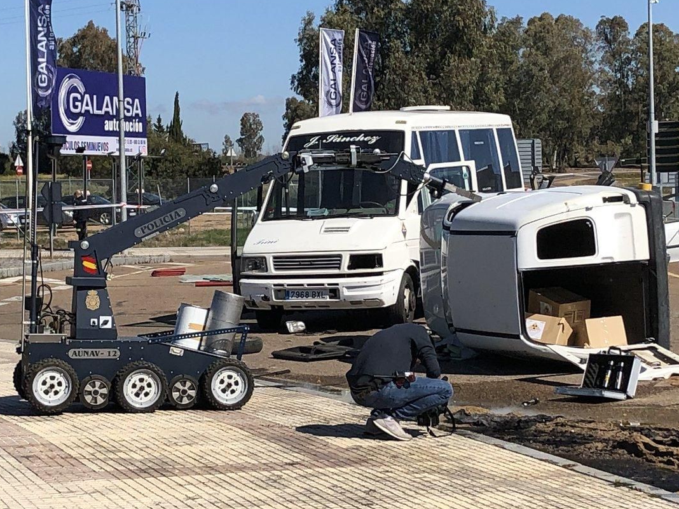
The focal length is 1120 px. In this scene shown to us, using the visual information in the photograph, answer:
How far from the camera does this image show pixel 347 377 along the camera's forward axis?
944cm

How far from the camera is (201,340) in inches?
429

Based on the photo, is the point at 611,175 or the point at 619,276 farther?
the point at 611,175

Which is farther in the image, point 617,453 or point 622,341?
point 622,341

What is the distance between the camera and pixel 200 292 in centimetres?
2253

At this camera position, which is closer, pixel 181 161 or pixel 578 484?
pixel 578 484

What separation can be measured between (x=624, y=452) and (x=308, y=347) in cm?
634

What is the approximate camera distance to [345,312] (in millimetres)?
18600

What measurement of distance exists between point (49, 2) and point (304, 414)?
1074 inches

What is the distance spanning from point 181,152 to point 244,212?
187 ft

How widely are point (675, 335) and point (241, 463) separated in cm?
853

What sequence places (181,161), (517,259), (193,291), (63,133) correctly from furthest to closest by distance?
(181,161) → (63,133) → (193,291) → (517,259)

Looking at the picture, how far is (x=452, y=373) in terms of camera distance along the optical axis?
12774mm

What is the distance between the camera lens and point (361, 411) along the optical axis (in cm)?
1058

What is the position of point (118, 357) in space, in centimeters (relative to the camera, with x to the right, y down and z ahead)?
(-202, 94, 1028)

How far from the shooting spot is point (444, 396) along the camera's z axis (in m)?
9.26

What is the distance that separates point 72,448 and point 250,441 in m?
1.42

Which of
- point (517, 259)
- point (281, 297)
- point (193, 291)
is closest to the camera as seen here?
point (517, 259)

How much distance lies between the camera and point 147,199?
58013 mm

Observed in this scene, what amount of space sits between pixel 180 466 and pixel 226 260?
23.7 m

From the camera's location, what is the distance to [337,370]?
13281mm

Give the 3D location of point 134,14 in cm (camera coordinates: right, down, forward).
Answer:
(-1213, -1417, 6628)

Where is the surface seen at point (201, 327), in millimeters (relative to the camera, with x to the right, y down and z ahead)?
(-1372, 729, 11190)
